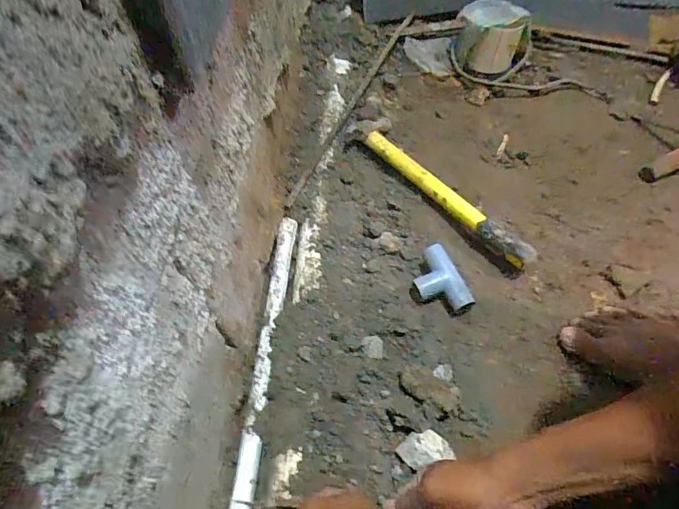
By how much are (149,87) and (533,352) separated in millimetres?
466

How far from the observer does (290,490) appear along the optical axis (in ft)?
1.469

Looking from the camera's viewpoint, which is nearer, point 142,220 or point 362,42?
point 142,220

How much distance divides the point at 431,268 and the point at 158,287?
33.8 centimetres

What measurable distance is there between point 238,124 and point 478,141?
0.430 meters

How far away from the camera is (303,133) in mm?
708

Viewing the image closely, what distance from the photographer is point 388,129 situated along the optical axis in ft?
2.400

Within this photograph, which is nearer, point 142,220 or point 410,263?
point 142,220

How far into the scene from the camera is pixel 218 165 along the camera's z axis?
0.437m

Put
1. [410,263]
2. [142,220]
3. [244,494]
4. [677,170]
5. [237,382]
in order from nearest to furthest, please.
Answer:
[142,220] < [244,494] < [237,382] < [410,263] < [677,170]

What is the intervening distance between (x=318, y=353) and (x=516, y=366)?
22.5cm

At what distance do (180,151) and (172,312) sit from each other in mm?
130

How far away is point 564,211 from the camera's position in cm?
63.7

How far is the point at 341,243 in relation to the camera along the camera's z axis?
60.8cm

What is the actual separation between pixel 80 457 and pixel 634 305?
1.892 ft

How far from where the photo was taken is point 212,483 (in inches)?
16.96

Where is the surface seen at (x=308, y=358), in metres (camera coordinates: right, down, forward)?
(-0.037, 0.122, 0.514)

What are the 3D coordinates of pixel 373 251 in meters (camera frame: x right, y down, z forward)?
(0.046, -0.004, 0.592)

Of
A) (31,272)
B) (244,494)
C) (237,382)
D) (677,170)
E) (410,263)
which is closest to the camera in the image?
(31,272)

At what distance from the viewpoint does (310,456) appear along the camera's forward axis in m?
0.462

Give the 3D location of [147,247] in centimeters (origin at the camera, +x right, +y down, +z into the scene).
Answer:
(-13.5, -0.5, 30.9)

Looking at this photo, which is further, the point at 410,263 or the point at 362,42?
the point at 362,42

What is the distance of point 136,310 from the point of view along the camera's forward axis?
29.3 cm
